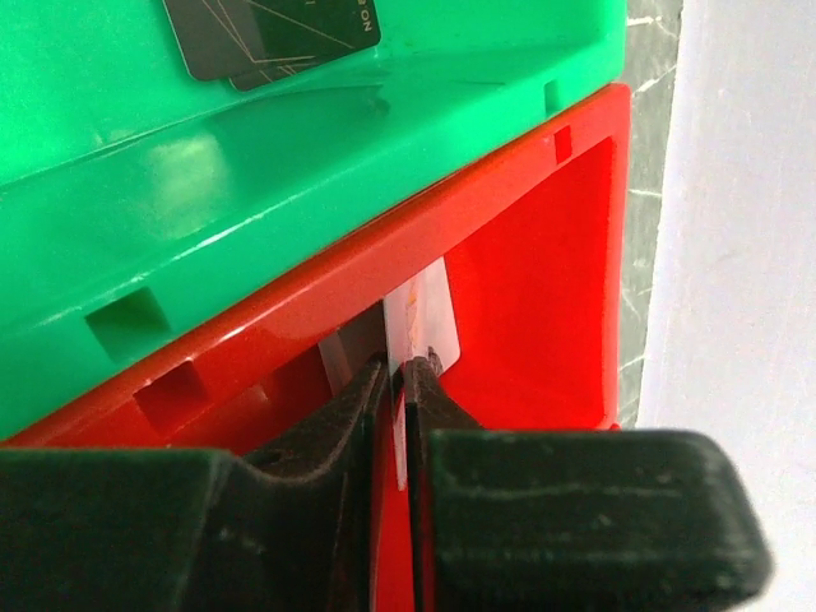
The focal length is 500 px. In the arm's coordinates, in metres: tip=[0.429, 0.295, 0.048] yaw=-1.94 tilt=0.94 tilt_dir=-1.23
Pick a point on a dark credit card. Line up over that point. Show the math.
Dark credit card: at (227, 37)
Where the gripper would land: (375, 345)
Gap right in the picture ≈ -0.030 m
Gap up in the picture ≈ 0.087 m
Picture right, in the arm's axes = (cos(yaw), sin(yaw)) = (cos(-1.94), sin(-1.94)) = (-0.361, -0.933)
Picture up, in the arm's axes = (-sin(yaw), cos(yaw)) = (0.933, -0.361)
Move = gap right × picture right + gap up × picture up = -0.030 × (-0.361, -0.933) + 0.087 × (0.933, -0.361) = (0.092, -0.003) m
Goal = tip + move = (0.429, 0.295) + (0.092, -0.003) = (0.521, 0.292) m
Length of the move = √(0.092² + (-0.003)²) = 0.092 m
Lined up before moving (within 0.02 m)? 0.092 ≥ 0.02, so no
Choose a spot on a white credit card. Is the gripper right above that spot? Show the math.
White credit card: at (423, 305)
Where the gripper would land: (375, 345)
Gap right in the picture ≈ 0.030 m
Gap up in the picture ≈ 0.005 m
Picture right, in the arm's axes = (cos(yaw), sin(yaw)) = (cos(-1.94), sin(-1.94)) = (-0.361, -0.933)
Picture up, in the arm's axes = (-sin(yaw), cos(yaw)) = (0.933, -0.361)
Move = gap right × picture right + gap up × picture up = 0.030 × (-0.361, -0.933) + 0.005 × (0.933, -0.361) = (-0.006, -0.030) m
Goal = tip + move = (0.429, 0.295) + (-0.006, -0.030) = (0.423, 0.265) m
Length of the move = √((-0.006)² + (-0.030)²) = 0.031 m
Lined up (within 0.02 m)? 0.031 ≥ 0.02, so no
